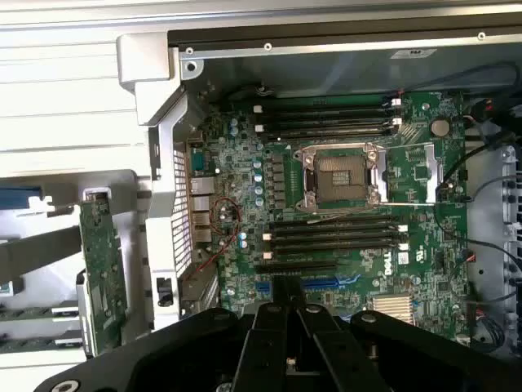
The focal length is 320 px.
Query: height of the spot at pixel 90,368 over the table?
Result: 29.7 cm
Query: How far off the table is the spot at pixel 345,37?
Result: 17.1 cm
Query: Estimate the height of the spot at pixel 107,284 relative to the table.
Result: 4.6 cm
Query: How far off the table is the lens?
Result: 37.4 cm
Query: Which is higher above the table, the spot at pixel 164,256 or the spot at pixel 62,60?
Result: the spot at pixel 164,256
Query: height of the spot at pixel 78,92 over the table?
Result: 0.0 cm
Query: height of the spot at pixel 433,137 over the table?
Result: 1.7 cm
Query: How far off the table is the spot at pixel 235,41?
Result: 17.0 cm
